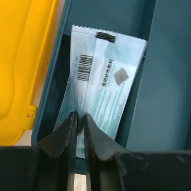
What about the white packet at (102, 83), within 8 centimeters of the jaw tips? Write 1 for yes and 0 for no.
1
